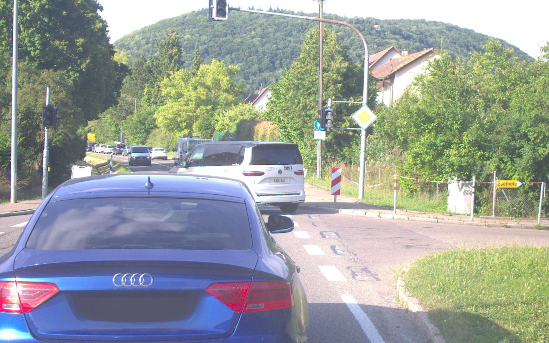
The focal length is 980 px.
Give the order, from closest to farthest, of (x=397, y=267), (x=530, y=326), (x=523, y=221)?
(x=530, y=326)
(x=397, y=267)
(x=523, y=221)

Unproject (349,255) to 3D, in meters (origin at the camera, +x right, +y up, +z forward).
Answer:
(1.19, -1.34, 15.15)

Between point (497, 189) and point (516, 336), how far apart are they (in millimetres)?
19862

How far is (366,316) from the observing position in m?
9.32

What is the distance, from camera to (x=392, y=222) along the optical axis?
24.0m

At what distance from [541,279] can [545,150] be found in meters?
15.8

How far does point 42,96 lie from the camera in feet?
151

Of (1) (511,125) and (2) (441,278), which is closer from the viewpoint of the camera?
(2) (441,278)

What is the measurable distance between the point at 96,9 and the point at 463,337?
66066 mm

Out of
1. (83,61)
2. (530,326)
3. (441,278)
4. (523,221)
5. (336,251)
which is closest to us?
(530,326)

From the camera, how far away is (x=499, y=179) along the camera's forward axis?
2798 centimetres

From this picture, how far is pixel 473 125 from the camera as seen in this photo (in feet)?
91.1

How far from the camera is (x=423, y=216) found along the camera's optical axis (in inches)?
996

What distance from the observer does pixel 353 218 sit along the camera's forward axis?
24715mm

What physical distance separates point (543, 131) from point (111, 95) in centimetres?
5255

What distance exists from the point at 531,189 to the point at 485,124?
219 cm

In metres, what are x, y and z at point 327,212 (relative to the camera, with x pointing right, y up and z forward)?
(1.47, -1.19, 26.12)

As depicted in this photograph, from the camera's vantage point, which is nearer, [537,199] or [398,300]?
[398,300]

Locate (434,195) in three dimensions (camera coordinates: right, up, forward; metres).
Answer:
(5.55, -0.93, 33.66)

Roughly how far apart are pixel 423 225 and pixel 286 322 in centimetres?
1914

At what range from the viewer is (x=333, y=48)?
53914mm

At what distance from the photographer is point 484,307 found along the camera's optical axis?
937cm

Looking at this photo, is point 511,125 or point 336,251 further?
point 511,125
